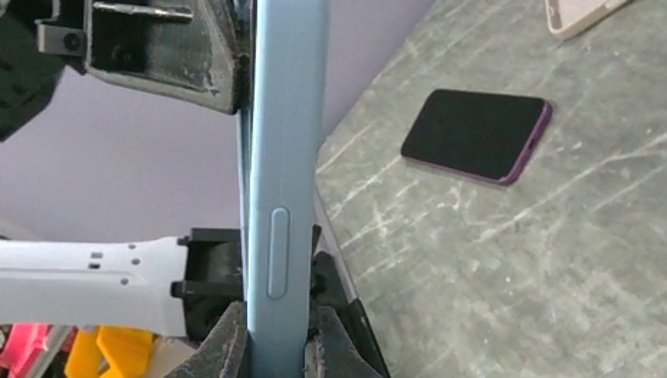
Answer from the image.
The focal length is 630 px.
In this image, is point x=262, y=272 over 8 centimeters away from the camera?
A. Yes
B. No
A. Yes

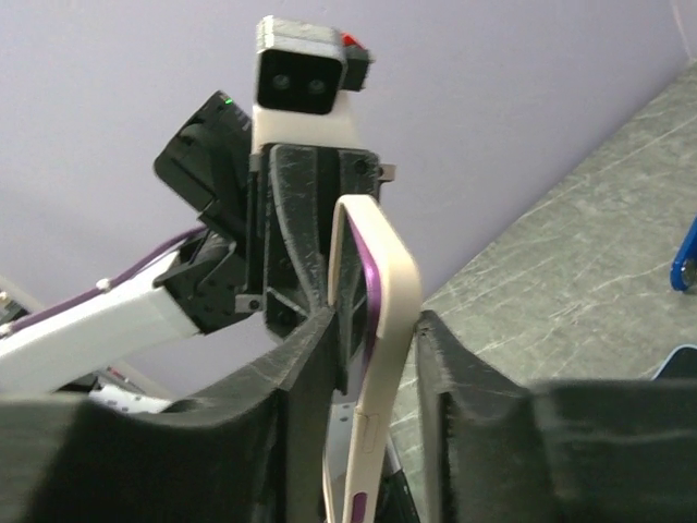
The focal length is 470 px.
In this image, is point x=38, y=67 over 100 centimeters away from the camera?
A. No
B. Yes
A. No

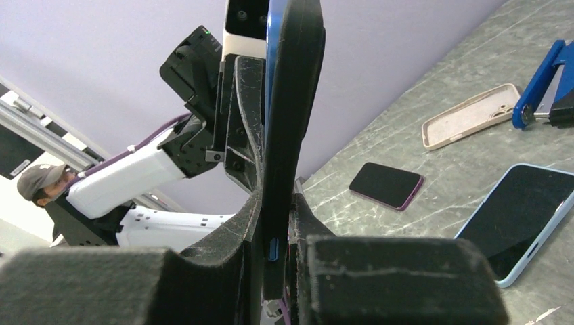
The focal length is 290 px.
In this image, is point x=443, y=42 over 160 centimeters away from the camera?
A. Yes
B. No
B. No

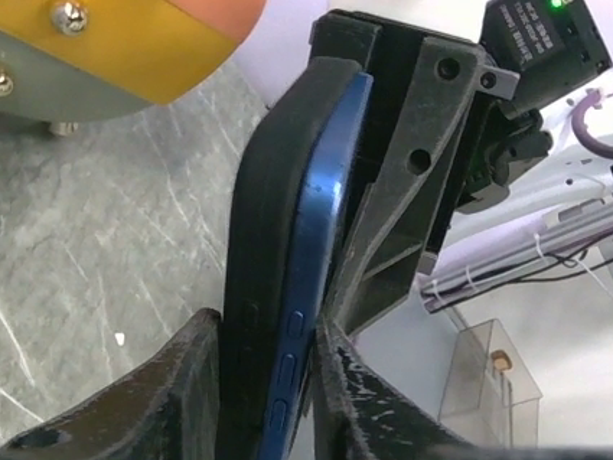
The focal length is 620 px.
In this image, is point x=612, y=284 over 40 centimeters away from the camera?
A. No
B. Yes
B. Yes

